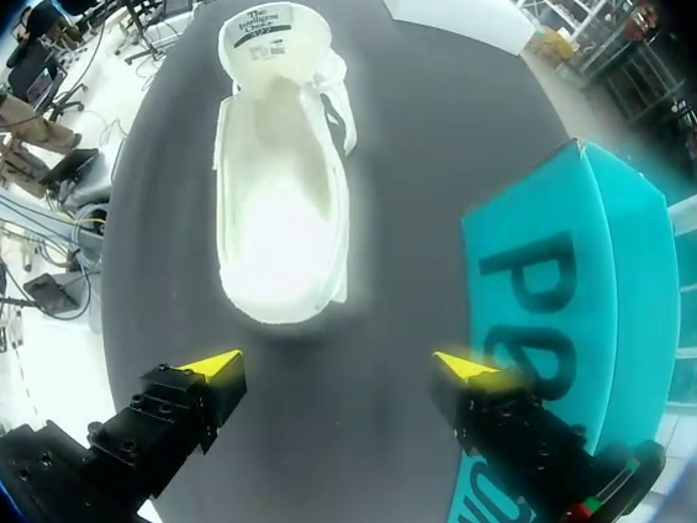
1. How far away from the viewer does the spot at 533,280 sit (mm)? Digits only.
144
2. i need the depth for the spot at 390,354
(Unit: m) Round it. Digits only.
0.22
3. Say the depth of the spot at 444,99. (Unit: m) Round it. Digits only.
0.27
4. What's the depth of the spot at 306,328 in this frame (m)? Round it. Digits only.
0.21
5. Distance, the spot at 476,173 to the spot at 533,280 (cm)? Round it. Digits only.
16
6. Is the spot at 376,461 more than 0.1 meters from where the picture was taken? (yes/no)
Yes.
